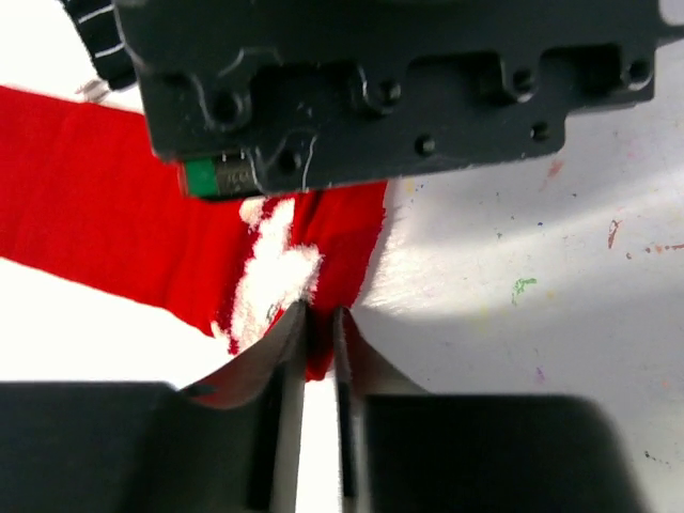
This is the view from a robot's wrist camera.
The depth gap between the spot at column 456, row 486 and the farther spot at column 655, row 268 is 99 millimeters.
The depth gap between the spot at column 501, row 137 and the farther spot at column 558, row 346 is 72 millimeters.
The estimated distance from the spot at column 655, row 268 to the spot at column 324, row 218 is 106 millimeters.
